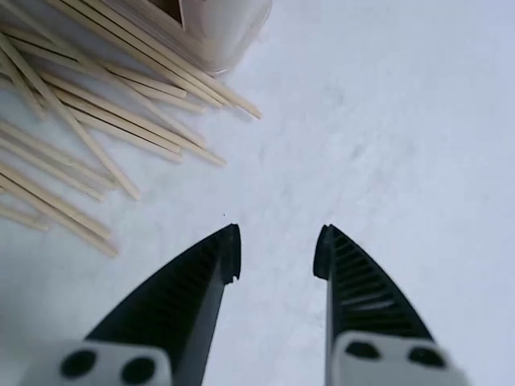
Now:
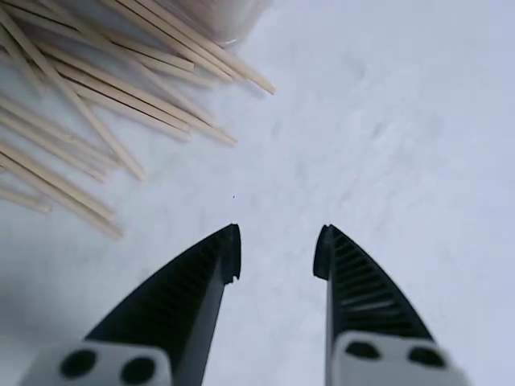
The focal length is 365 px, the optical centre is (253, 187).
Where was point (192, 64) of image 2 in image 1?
[184, 92]
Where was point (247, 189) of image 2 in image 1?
[236, 207]
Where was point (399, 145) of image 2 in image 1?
[378, 164]
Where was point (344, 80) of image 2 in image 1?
[325, 105]
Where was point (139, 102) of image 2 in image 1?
[134, 126]
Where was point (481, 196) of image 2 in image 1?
[457, 212]
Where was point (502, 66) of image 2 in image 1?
[472, 91]
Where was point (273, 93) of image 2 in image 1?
[259, 118]
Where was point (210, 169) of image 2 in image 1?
[201, 188]
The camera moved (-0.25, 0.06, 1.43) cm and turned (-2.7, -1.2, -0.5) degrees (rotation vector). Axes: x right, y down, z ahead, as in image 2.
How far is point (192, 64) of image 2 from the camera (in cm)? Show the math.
In image 1: (184, 92)
Lens distortion: small
Corrected for the turn = (184, 92) rotated by (2.7, 1.2, 0.5) degrees = (192, 73)
Disparity in y = 73 − 64 = 9 px, too small to triangulate
Estimated depth ≈ 21.8 cm
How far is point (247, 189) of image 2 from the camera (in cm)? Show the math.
In image 1: (236, 207)
Lens distortion: small
Corrected for the turn = (236, 207) rotated by (2.7, 1.2, 0.5) degrees = (244, 190)
Disparity in x = 244 − 247 = -3 px, too small to triangulate
Estimated depth ≈ 23.8 cm
